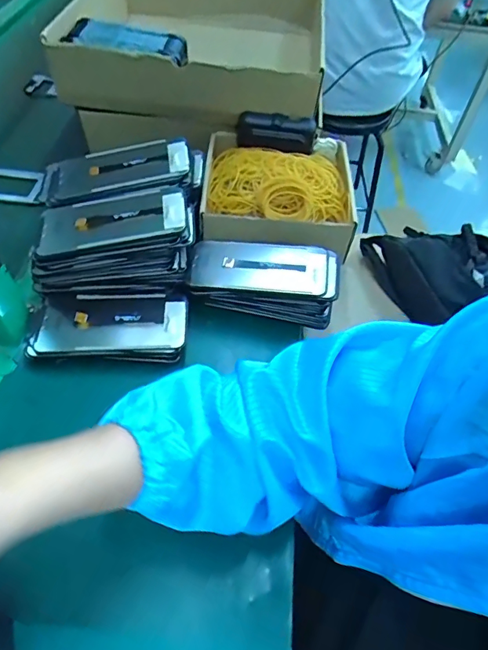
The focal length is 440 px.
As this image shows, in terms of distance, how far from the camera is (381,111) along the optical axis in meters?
1.56

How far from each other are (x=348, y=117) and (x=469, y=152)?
114.0 cm

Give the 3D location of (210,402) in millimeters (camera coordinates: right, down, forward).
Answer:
(-23, 53, 298)

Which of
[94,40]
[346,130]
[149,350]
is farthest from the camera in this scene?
[346,130]

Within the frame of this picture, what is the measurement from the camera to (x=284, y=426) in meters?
0.32

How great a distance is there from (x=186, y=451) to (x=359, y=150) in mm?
1714

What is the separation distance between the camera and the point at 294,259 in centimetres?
50.7

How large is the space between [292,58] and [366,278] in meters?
0.39

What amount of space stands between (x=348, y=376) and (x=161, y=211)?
0.27 meters

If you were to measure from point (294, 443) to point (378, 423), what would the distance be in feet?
0.21

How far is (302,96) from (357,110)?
104.1cm

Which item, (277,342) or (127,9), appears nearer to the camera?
(277,342)

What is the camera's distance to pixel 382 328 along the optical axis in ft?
1.16

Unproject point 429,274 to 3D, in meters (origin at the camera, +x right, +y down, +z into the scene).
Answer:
(0.240, -0.066, 0.569)

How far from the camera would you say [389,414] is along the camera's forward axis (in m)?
0.28

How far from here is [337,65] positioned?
144.6 cm

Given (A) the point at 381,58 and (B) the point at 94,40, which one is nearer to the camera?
(B) the point at 94,40

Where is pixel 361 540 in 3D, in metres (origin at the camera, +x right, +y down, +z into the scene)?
(0.087, 0.159, 0.325)

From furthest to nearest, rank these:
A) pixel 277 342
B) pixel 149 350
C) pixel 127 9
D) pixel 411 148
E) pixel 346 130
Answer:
pixel 411 148, pixel 346 130, pixel 127 9, pixel 277 342, pixel 149 350

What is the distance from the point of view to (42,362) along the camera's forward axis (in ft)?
1.54

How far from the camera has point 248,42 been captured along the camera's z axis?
0.76m

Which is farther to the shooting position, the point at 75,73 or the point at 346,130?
the point at 346,130

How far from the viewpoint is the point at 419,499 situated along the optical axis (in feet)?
0.94
